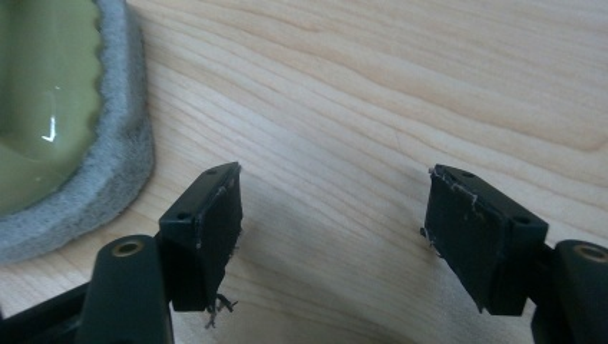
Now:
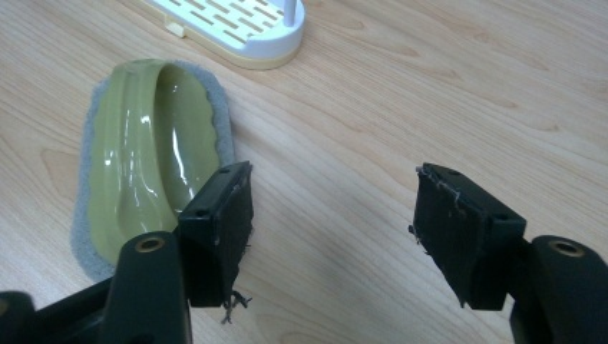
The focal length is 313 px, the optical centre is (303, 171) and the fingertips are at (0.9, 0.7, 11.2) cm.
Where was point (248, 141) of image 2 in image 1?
[168, 60]
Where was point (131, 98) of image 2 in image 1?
out of view
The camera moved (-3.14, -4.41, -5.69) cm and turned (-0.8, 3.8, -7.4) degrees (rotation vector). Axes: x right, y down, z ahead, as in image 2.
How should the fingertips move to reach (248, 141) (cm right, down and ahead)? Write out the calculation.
Match in image 1: (168, 60)
Lens distortion: small
Without the rotation = (168, 60) rotated by (0.8, -3.8, 7.4) degrees = (158, 33)
Shift in y = 33 - 141 = -108 px
Pixels from centre = 33 - 171 = -138 px
Depth = (focal length × move down - pixels from centre × move ahead) / shift = (313 × (-4.41) - (-138) × (-5.69)) / (-108) = (-1380.33 - 785.22) / (-108) = -2165.55 / (-108) = 20.1 cm
Right of the camera = (x - centre x) × depth / focal length = (248 - 303) × 20.1 / 313 = -3.5 cm
Down from the camera = (y - centre y) × depth / focal length = (141 - 171) × 20.1 / 313 = -1.9 cm
Offset = (right, down, depth) - fingertips = (-3.5, -1.9, 20.1) - (0.9, 0.7, 11.2) = (-4.4, -2.6, 8.9) cm
Between the fingers? no
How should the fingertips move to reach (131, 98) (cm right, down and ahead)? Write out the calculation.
Match in image 1: out of view, so can't triangulate
Estimated depth ≈ 13.7 cm
Right of the camera = (x - centre x) × depth / focal length = (131 - 303) × 13.7 / 313 = -7.5 cm
Down from the camera = (y - centre y) × depth / focal length = (98 - 171) × 13.7 / 313 = -3.2 cm
Offset = (right, down, depth) - fingertips = (-7.5, -3.2, 13.7) - (0.9, 0.7, 11.2) = (-8.4, -3.9, 2.5) cm
Between the fingers? no
